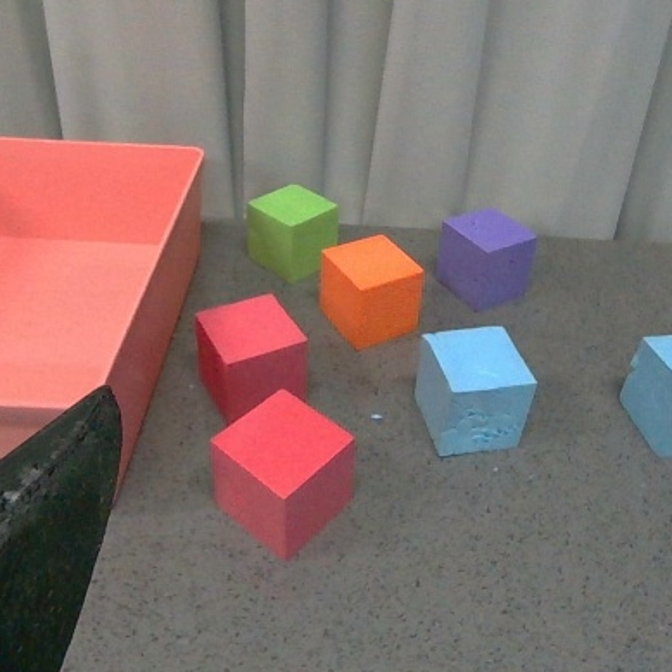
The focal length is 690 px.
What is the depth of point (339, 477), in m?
0.400
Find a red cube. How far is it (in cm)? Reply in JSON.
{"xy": [254, 351], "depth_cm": 45.2}
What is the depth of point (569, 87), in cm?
63.3
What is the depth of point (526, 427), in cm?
49.3
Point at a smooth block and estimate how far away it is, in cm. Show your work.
Position in the image: (284, 460)
Edge pixels: (234, 518), (330, 421)
Size in pixels = √((330 − 234)² + (518 − 421)²) = 136 px
Real size ≈ 8.0 cm
Depth = focal length × real size ÷ size in pixels = 690 × 8.0 ÷ 136 = 40.6 cm
